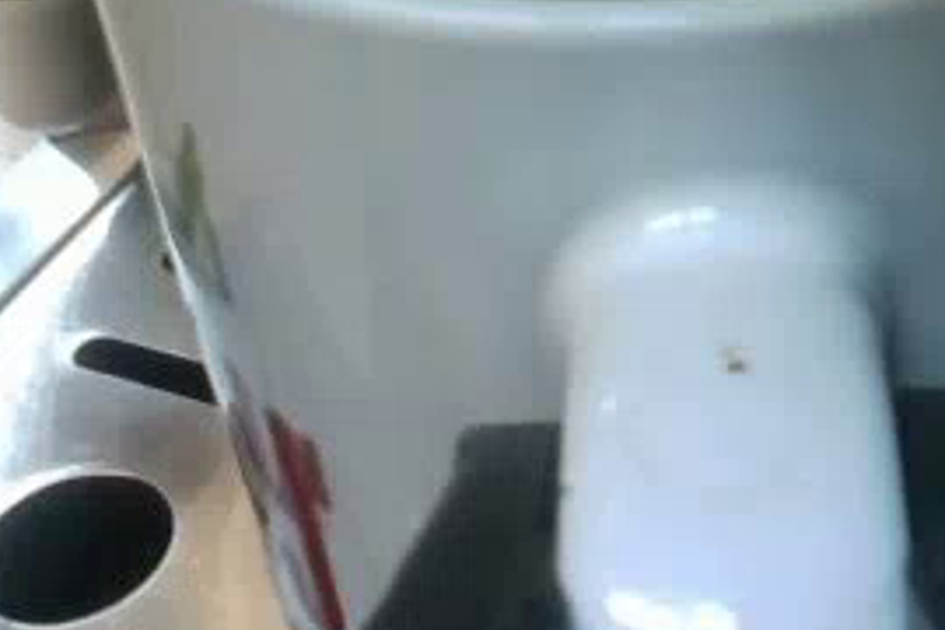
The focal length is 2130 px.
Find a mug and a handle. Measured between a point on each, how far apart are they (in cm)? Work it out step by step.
Mug: pixel (649, 57), depth ≈ 10.9 cm
Handle: pixel (736, 537), depth ≈ 9.1 cm
Difference across the image ≈ 2.1 cm
Depth difference = 10.9 − 9.1 = 1.8 cm
Distance = √(difference across the image² + depth difference²) = √(2.1² + 1.8²) = 2.8 cm
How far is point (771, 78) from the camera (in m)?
0.11
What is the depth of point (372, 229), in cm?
12.0
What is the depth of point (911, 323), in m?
0.12
